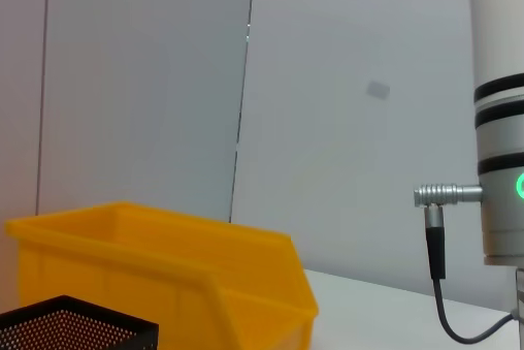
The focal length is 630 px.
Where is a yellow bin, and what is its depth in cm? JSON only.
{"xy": [188, 294], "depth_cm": 43.6}
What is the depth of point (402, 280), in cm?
88.9
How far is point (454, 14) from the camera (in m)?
0.83
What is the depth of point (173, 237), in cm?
58.6
